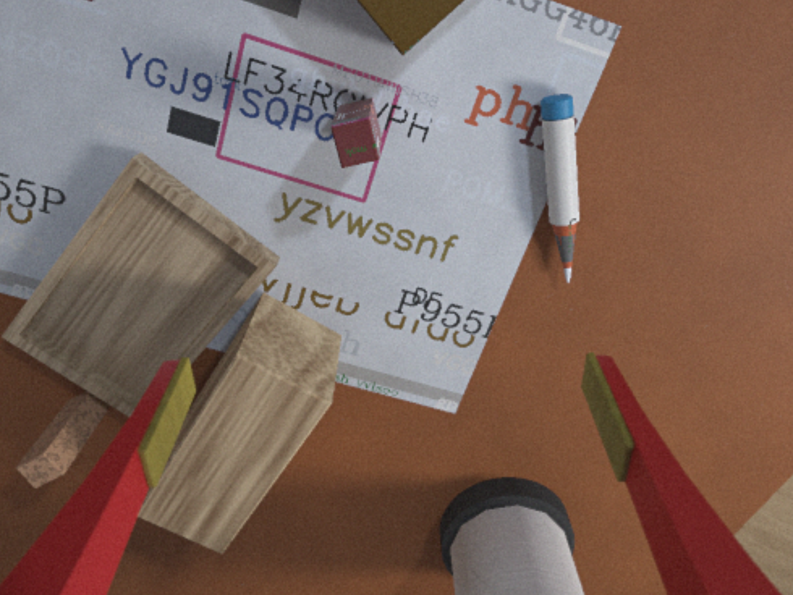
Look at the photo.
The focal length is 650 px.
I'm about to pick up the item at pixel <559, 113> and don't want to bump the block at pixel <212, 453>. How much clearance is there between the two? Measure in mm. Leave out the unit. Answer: 135
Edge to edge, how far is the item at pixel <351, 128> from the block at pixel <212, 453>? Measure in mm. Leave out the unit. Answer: 102
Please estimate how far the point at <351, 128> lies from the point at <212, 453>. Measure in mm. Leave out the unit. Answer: 182
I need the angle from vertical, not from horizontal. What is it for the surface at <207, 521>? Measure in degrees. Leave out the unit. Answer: 90
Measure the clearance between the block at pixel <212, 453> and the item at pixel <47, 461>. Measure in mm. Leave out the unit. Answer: 43
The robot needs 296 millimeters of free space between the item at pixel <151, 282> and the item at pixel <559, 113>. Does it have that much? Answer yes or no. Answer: no
